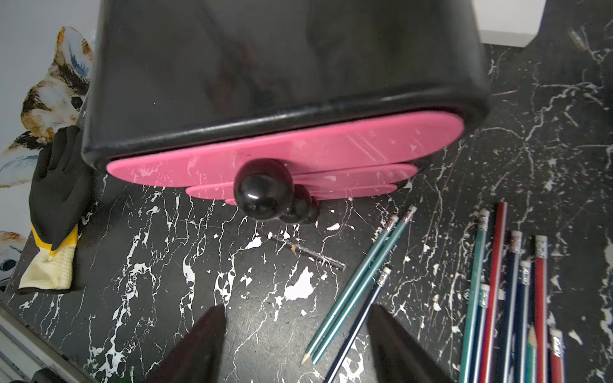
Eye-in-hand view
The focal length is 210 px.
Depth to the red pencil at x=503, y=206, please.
207 millimetres
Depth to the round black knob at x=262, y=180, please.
97 millimetres
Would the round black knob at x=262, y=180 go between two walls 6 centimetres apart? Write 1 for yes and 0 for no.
1
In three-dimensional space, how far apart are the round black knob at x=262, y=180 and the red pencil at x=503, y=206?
242 millimetres
